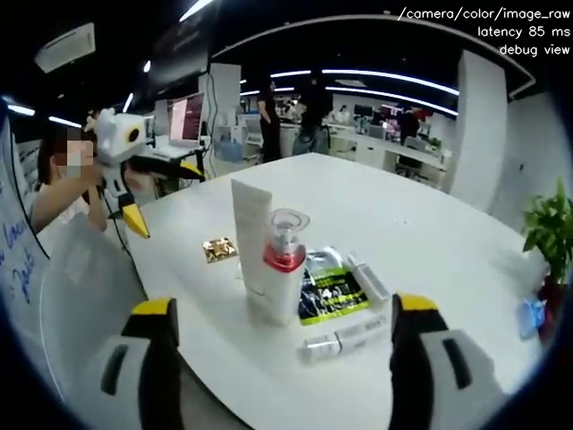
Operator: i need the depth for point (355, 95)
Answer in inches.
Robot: 165.8 in.
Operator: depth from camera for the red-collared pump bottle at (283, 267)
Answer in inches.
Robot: 6.9 in.
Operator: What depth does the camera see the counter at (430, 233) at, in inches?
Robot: 17.1 in.
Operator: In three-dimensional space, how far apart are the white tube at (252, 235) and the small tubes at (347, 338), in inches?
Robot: 6.8 in.
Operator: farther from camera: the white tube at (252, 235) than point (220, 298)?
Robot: No.
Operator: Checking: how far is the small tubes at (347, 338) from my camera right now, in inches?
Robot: 7.3 in.
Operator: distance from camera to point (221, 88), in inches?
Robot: 149.2 in.
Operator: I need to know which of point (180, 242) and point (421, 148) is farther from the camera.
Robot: Point (421, 148).
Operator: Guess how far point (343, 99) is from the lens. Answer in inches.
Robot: 174.2 in.
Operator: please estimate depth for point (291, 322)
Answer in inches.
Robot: 9.4 in.
